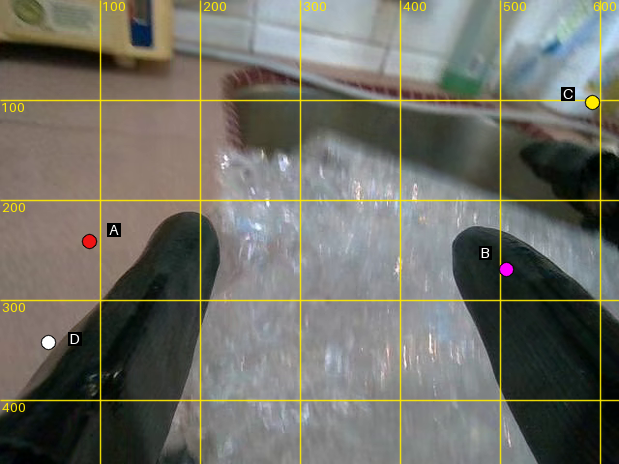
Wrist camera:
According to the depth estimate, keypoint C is fifty-nine centimetres from the camera.
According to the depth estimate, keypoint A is eighteen centimetres from the camera.
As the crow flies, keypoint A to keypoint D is six centimetres.
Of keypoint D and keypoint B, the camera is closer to keypoint B.
